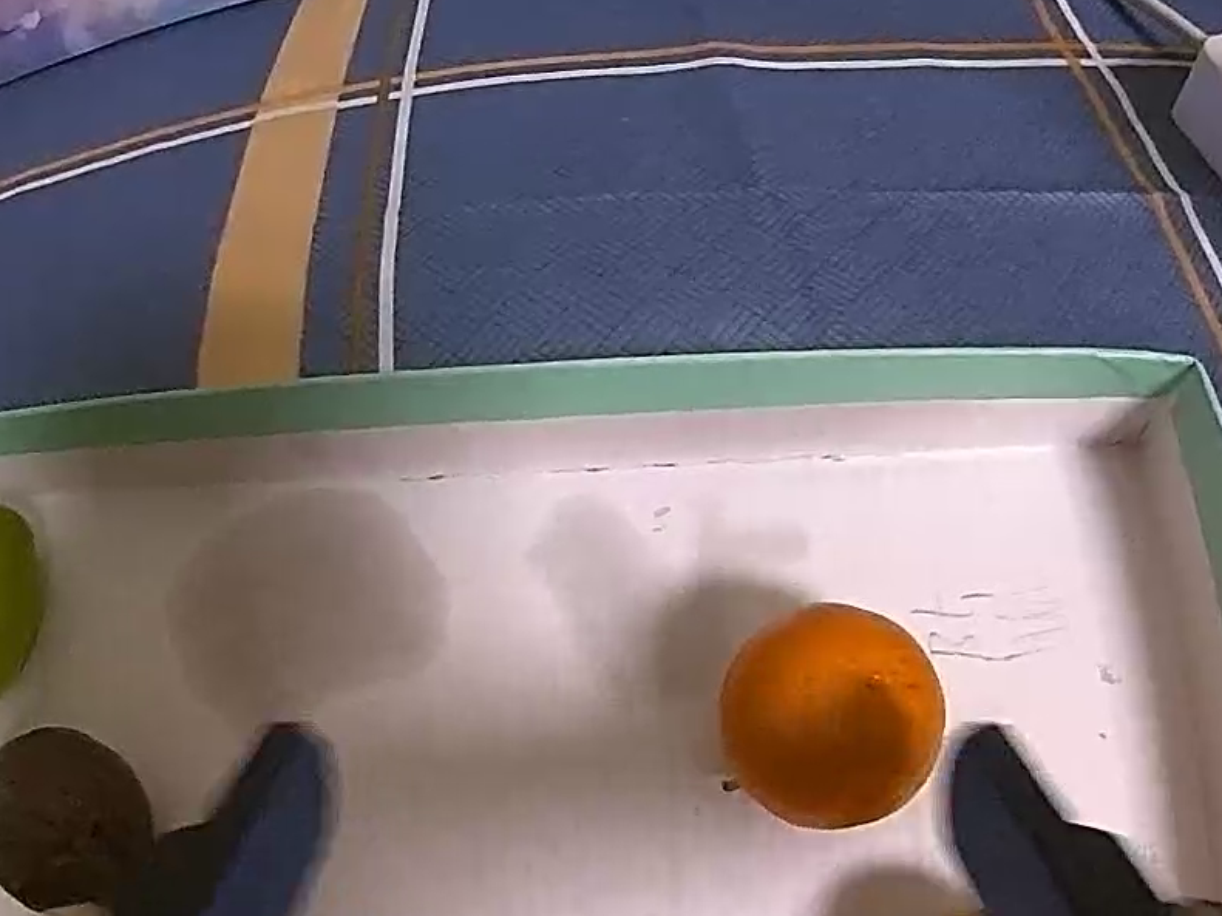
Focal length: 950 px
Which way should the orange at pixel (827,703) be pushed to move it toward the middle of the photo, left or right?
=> left
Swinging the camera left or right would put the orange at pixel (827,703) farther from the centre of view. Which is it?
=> left
